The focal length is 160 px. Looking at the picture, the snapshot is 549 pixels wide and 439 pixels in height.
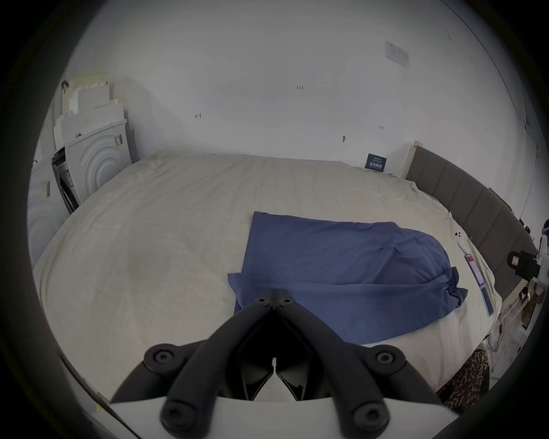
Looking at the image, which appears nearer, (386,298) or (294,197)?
(386,298)

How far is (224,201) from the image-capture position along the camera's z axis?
49.0 cm

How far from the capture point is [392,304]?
0.255 m

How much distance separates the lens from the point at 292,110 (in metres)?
0.852

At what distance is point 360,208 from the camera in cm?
54.3

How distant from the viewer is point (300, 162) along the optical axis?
916 millimetres

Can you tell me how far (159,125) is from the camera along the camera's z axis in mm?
859

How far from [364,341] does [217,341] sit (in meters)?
0.287

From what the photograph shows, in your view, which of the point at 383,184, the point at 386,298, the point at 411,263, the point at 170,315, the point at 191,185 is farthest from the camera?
the point at 383,184

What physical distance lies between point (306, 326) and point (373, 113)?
1.261 meters

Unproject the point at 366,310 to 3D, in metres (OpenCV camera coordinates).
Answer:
(0.179, 0.177, 0.251)

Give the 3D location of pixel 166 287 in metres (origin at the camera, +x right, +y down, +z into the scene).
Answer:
(-0.210, 0.131, 0.251)

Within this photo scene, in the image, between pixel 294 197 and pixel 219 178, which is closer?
pixel 294 197

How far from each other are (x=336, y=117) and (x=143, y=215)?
1.133m

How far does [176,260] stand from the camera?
0.303 meters

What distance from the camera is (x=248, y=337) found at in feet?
0.205

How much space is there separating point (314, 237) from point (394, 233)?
281mm

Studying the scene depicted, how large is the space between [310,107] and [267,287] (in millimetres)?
1019

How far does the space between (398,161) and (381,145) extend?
0.224m

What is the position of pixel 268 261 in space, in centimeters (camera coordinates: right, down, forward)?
(-1.4, 8.8, 33.1)

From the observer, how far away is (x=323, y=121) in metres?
0.887

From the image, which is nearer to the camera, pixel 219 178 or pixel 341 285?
pixel 341 285

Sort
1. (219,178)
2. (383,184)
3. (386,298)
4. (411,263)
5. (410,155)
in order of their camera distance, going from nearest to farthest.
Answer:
(386,298), (411,263), (219,178), (383,184), (410,155)
